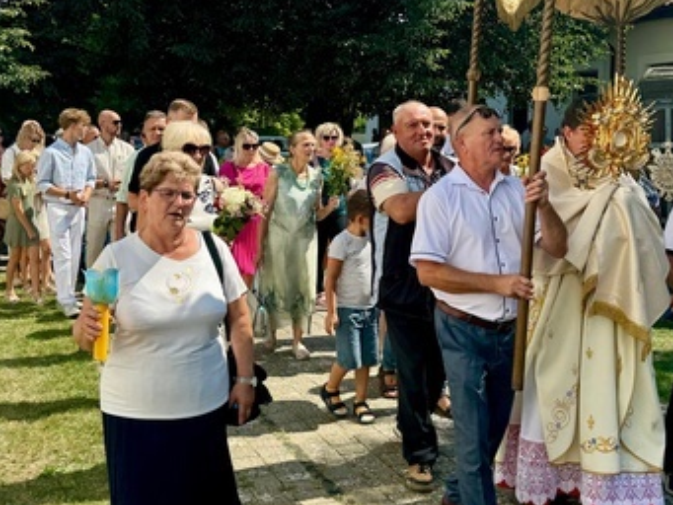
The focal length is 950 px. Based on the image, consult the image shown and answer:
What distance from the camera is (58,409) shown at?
6588 millimetres

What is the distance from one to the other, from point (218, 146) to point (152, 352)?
13970 millimetres

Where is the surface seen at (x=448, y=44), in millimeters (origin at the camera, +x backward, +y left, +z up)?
(-19192, -2291, 4239)

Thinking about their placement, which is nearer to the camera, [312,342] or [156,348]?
[156,348]

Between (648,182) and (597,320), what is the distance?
17.1 feet

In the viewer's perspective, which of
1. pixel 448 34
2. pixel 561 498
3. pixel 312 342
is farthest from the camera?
pixel 448 34

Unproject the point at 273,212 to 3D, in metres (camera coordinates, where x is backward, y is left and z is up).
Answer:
(-7.89, 0.52, 0.34)

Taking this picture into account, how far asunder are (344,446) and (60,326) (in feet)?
14.1

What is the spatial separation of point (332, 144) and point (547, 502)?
3928mm

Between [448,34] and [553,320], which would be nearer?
[553,320]

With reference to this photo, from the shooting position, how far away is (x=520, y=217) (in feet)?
14.3

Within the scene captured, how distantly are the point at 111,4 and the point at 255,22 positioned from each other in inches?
103

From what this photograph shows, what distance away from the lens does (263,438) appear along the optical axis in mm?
6052

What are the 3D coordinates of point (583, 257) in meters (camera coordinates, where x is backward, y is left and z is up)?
(-4.45, -1.16, -0.02)

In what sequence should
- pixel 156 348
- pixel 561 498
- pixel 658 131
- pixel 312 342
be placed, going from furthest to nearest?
pixel 658 131 > pixel 312 342 > pixel 561 498 > pixel 156 348

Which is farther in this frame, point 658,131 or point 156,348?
point 658,131

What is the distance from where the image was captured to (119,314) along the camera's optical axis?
11.1ft

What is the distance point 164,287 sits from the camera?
11.3ft

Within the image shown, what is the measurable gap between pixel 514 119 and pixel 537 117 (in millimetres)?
20205

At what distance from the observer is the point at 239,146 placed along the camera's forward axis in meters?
8.20

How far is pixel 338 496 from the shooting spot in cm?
512

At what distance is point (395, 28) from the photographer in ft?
57.2

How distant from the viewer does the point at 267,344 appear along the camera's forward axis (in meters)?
8.46
